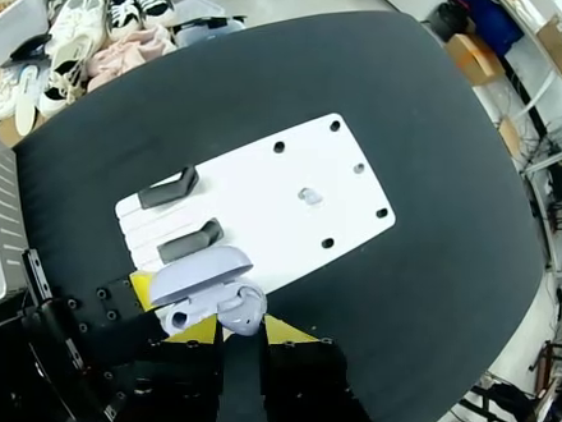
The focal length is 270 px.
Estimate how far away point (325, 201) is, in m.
0.294
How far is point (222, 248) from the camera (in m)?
0.113
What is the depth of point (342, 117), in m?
0.325
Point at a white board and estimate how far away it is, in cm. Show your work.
Location: (300, 203)
Edges: (226, 153), (284, 284)
Apparent size = sqrt((284 - 226)^2 + (284 - 153)^2) = 143 px
Real size: about 15.8 cm
Depth = focal length * real size / apparent size = 270 * 15.8 / 143 = 29.8 cm
